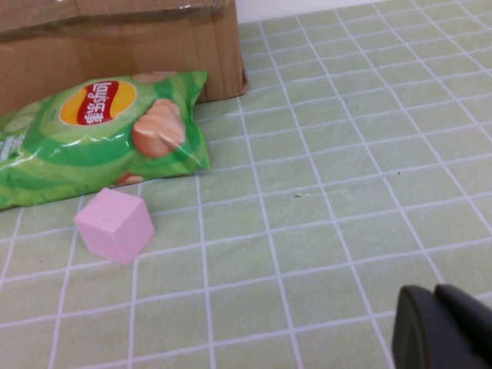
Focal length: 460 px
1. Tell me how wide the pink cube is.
5.0 centimetres
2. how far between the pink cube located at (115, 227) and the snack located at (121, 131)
8.7 centimetres
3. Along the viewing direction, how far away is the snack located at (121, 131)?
36.3 centimetres
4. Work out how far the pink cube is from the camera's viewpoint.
31.4 centimetres
